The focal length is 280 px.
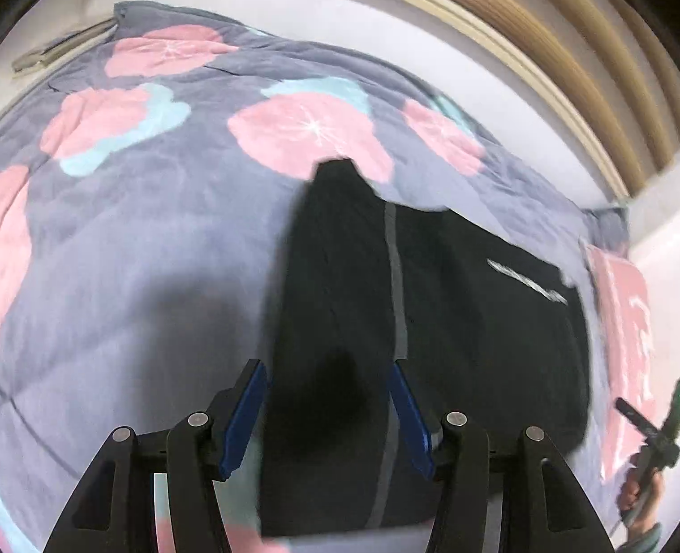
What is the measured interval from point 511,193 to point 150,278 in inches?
26.78

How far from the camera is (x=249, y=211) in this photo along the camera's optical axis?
262mm

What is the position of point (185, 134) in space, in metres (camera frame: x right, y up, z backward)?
(-0.191, 0.181, -0.275)

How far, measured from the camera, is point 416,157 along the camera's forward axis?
0.424m

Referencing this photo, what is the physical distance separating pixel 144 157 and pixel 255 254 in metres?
0.190

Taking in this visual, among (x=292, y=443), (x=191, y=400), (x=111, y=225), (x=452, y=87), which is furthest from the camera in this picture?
(x=452, y=87)

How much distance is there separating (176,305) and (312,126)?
29.8 centimetres

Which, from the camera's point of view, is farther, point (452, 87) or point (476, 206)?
point (452, 87)

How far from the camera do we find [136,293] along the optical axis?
0.185 m

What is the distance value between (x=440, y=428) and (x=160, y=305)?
0.216m

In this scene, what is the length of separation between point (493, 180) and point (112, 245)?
668 mm

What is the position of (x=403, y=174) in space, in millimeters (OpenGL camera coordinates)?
(95, 151, -386)

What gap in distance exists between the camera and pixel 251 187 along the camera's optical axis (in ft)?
0.900

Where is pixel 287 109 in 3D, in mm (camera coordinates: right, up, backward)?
(-76, 249, -353)

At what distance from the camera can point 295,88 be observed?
15.28 inches

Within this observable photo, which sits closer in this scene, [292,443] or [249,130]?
[292,443]

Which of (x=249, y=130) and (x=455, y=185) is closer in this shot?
(x=249, y=130)

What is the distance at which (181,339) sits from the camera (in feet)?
0.614

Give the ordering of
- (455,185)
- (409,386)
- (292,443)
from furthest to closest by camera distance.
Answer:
(455,185)
(292,443)
(409,386)

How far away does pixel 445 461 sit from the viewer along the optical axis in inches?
2.32

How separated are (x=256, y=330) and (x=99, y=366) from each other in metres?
0.141

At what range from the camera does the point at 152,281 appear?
0.641ft

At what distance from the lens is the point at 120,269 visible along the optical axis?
18.6cm
